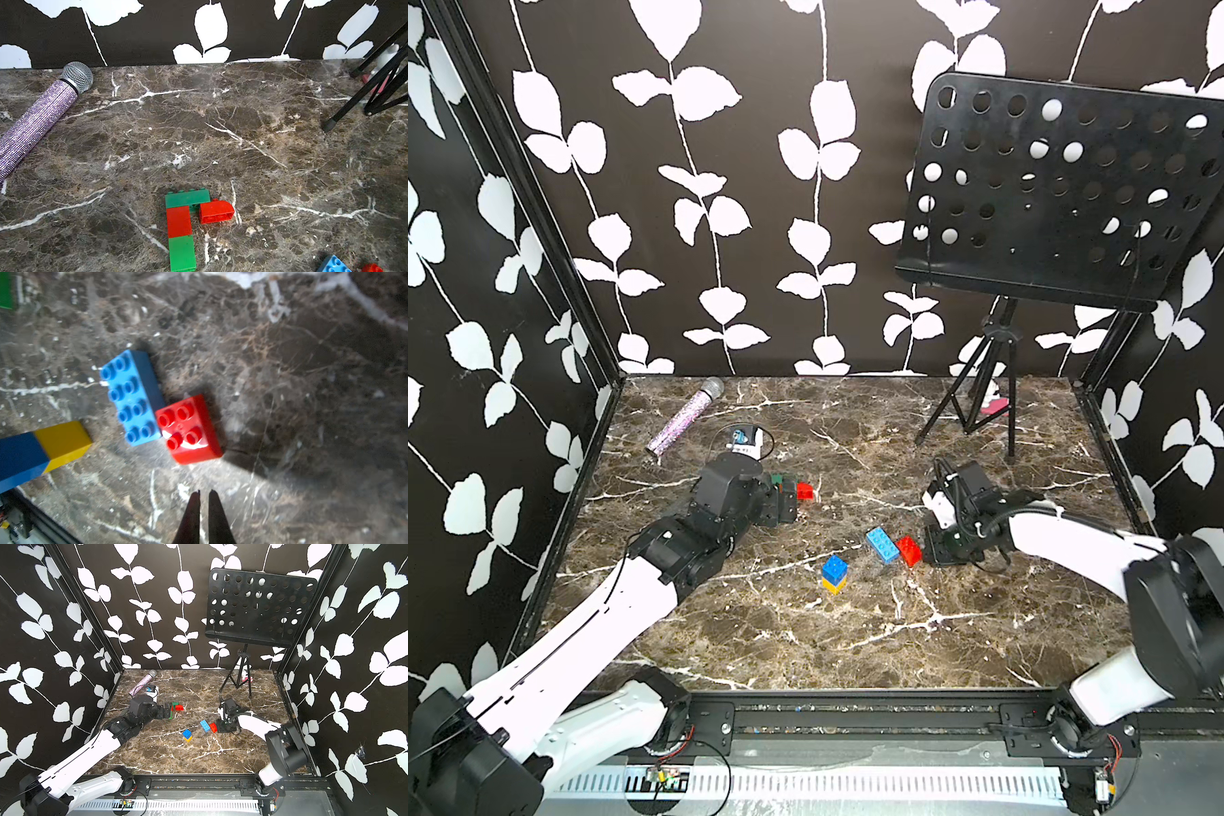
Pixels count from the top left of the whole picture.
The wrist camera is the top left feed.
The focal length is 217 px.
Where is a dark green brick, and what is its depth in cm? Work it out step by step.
Position in the image: (187, 198)
Edge pixels: (165, 204), (209, 198)
Size in the image = sqrt((209 - 165)**2 + (204 - 198)**2) = 44 px
True size ~ 6.3 cm
Depth = focal length * true size / size in the image = 217 * 6.3 / 44 = 31.1 cm
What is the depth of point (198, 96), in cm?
45.6
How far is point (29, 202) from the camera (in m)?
0.32
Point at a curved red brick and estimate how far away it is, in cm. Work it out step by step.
Position in the image: (216, 210)
Edge pixels: (199, 213), (233, 208)
Size in the image = sqrt((233 - 199)**2 + (213 - 208)**2) = 34 px
True size ~ 4.9 cm
Depth = focal length * true size / size in the image = 217 * 4.9 / 34 = 31.3 cm
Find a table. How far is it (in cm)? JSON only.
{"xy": [273, 147], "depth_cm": 40.8}
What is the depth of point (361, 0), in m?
0.48
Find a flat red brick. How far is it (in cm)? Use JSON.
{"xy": [179, 222], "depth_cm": 29.2}
